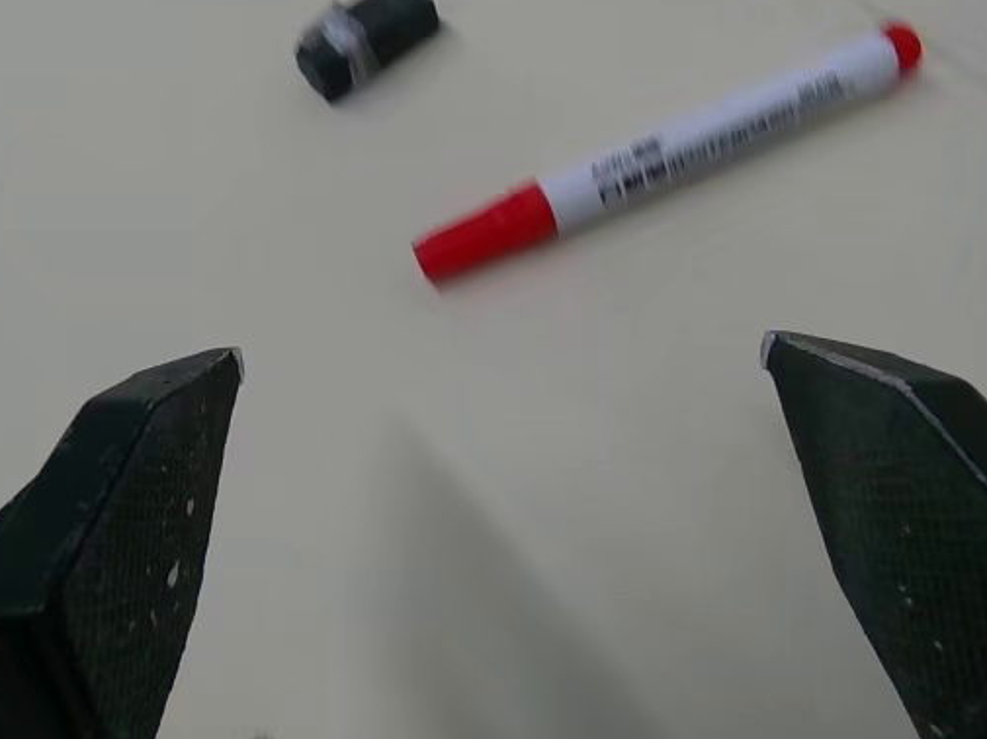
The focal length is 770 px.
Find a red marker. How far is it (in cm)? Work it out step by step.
Pixel: (544, 210)
Edge pixels: (421, 264), (919, 45)
Span in pixels = √((919 − 421)² + (264 − 45)²) = 544 px
True span ≈ 13.3 cm
Distance from the camera = focal length × true span / span in pixels = 770 × 13.3 / 544 = 18.8 cm
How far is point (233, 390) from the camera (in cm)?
10.1
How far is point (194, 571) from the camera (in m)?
0.083
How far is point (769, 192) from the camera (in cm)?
18.8
